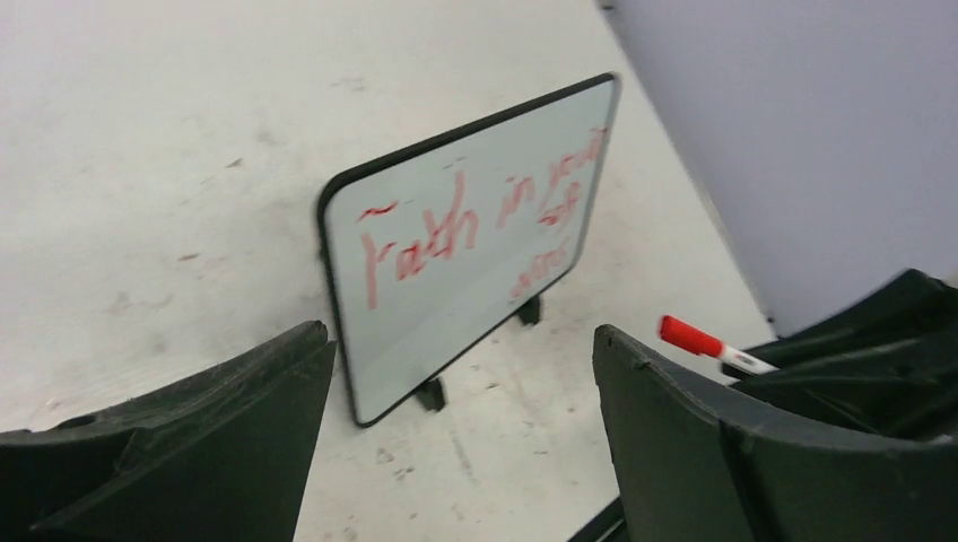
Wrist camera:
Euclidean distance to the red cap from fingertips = 6.7 in
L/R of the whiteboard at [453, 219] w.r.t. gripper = left
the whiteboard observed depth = 13.0 in
